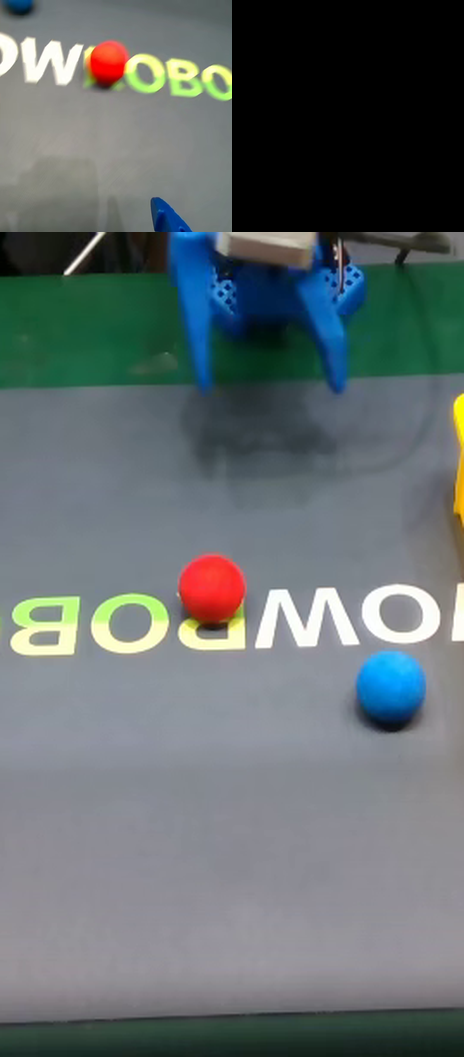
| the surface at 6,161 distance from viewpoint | 12.8 centimeters |
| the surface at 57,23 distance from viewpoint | 17.9 centimeters |
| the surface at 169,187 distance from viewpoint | 15.2 centimeters |
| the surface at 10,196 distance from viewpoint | 12.1 centimeters |
